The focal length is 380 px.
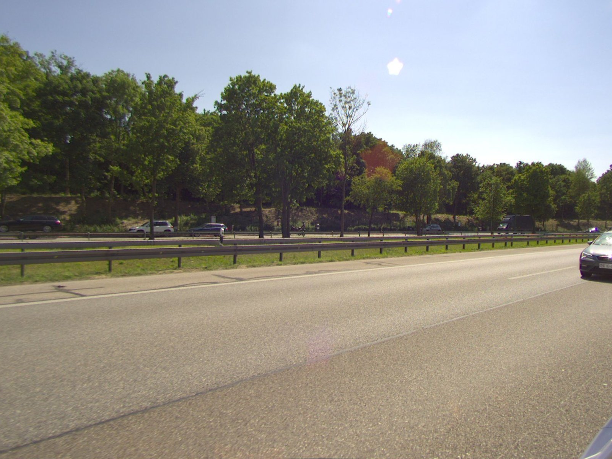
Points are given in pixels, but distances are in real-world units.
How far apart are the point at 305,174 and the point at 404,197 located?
58.0 ft

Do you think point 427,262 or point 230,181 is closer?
point 427,262

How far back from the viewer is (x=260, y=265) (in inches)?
533

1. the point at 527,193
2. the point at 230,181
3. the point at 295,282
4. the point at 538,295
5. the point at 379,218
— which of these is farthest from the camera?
the point at 379,218

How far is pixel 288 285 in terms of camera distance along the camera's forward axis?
359 inches

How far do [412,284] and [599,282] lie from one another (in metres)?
5.11

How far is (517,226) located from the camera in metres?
73.4

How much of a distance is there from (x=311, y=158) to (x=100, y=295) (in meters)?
21.1

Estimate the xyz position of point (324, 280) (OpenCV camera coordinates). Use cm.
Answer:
(50, 130, 1011)

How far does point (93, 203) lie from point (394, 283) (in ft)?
179

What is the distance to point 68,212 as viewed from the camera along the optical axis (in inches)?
1948

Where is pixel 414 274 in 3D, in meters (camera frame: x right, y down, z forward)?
(3.29, 1.30, 11.36)

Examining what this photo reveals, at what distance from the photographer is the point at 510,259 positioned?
16.8 m

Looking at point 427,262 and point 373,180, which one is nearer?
point 427,262

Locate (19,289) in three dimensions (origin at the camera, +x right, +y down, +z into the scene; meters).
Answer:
(-6.27, 1.26, 8.62)

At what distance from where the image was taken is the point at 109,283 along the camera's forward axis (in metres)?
9.51

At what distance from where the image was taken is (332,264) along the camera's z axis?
46.4ft

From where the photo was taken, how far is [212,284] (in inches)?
370

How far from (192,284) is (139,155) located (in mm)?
18429

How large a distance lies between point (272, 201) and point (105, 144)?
1085 inches

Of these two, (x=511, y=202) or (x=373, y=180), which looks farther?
(x=511, y=202)

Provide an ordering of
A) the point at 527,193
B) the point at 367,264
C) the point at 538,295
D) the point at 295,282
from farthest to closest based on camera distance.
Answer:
the point at 527,193 > the point at 367,264 > the point at 295,282 > the point at 538,295

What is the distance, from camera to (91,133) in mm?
41691
